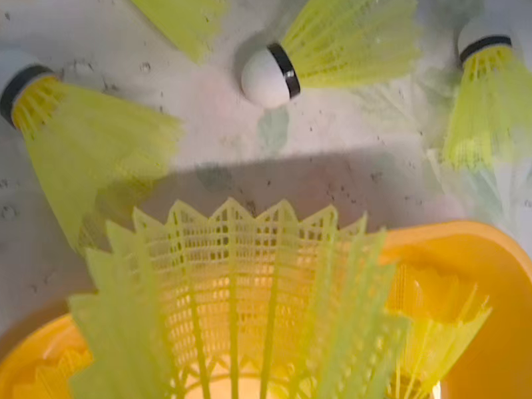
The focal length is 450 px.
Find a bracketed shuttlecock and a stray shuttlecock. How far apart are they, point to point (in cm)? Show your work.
Bracketed shuttlecock: at (350, 41), depth ≈ 20.4 cm
Stray shuttlecock: at (443, 304), depth ≈ 21.1 cm
Gap in the image plane ≈ 12.2 cm
Depth gap = 21.1 - 20.4 = 0.7 cm
Distance = sqrt(gap in the image plane^2 + depth gap^2) = sqrt(12.2^2 + 0.7^2) = 12.2 cm
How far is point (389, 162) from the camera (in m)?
0.256
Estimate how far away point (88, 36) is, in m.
0.207
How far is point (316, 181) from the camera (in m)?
0.242
